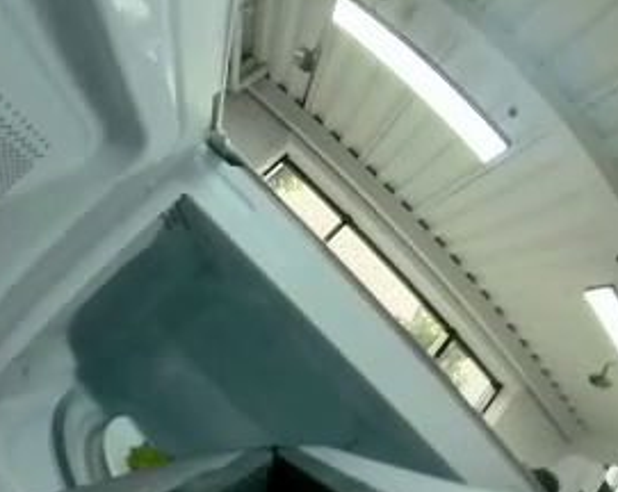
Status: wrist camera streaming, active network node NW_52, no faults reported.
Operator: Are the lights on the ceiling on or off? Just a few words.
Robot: They are on
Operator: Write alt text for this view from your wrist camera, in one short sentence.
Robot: A tilted view of a pale, box-like enclosure with a dark interior, in a room with a long window and bright ceiling lights.
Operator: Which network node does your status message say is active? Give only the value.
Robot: NW_52
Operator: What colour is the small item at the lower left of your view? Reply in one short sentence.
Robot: It is yellowish green.
Operator: Work out which of the spot at pixel (480, 1) and the spot at pixel (409, 279) is closer to the camera.
Robot: That's the spot at pixel (480, 1).
Operator: Quick one: the spot at pixel (550, 452) nearer the lens than the spot near (117, 440)? True or false?
Robot: False.
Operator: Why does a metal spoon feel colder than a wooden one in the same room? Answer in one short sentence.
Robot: Metal conducts heat away from your hand faster than wood does.
